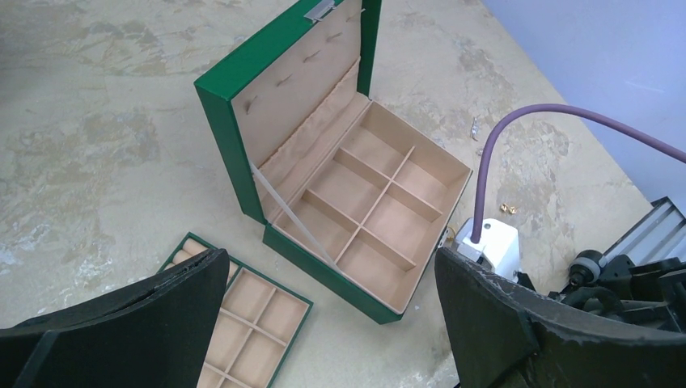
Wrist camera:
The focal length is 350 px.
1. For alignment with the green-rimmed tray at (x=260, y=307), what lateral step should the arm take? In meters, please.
The arm's lateral step to align the jaws with the green-rimmed tray at (x=260, y=307) is 0.089 meters to the left.
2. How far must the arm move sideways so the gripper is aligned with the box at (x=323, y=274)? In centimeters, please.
The off-center distance of the box at (x=323, y=274) from the gripper centerline is 1.9 centimeters to the left.
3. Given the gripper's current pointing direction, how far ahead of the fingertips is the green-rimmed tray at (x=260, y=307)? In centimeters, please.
In the gripper's forward direction, the gap from the tips to the green-rimmed tray at (x=260, y=307) measures 8.6 centimeters.
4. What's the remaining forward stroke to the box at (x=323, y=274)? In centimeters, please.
The gripper's remaining advance to be level with the box at (x=323, y=274) is 11.4 centimeters.
